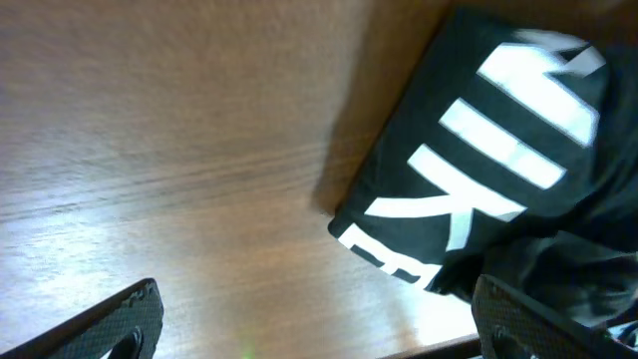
depth to the shirt seen at column 518, row 150:
170 mm
depth to the surface at column 279, row 94:
191 mm
depth to the surface at column 333, row 280:
302 mm
depth to the surface at column 555, row 244:
212 mm
depth to the surface at column 357, row 328:
362 mm
depth to the surface at column 554, row 239:
211 mm
